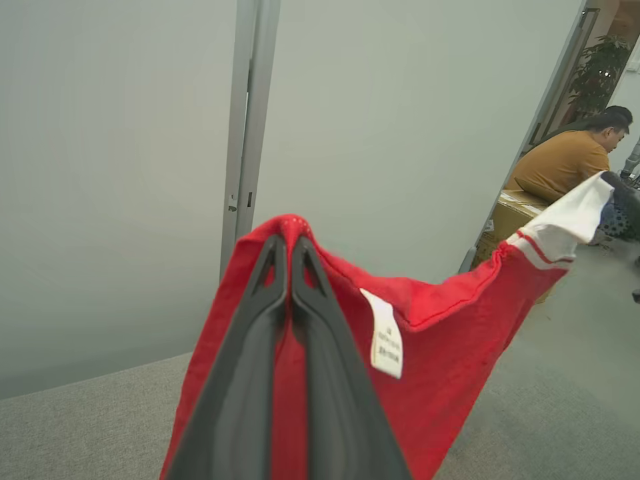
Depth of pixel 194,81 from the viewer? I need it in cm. Looks like 44.7 cm.
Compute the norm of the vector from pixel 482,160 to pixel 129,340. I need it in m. About 1.034 m, straight-line.
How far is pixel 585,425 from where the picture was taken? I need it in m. 0.495 m.
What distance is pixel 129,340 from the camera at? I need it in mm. Depth: 611 mm.
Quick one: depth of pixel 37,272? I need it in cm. 43.8 cm, roughly.
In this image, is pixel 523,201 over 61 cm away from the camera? yes
